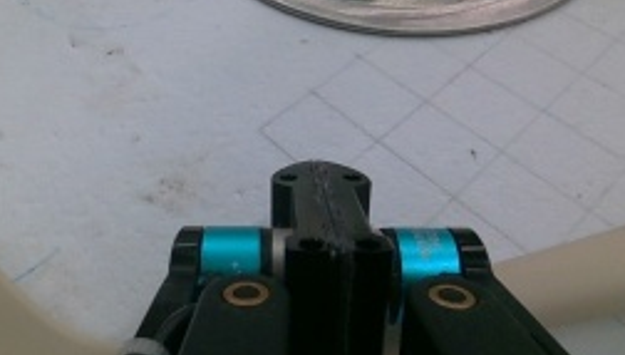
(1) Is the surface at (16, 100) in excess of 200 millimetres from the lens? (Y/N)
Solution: N.
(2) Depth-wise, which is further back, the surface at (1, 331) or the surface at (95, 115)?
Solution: My answer is the surface at (95, 115).
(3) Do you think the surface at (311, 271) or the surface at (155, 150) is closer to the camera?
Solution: The surface at (311, 271) is nearer.
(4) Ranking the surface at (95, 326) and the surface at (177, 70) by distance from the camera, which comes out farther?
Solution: It would be the surface at (177, 70).
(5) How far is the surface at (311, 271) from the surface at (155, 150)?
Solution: My estimate is 78 millimetres.
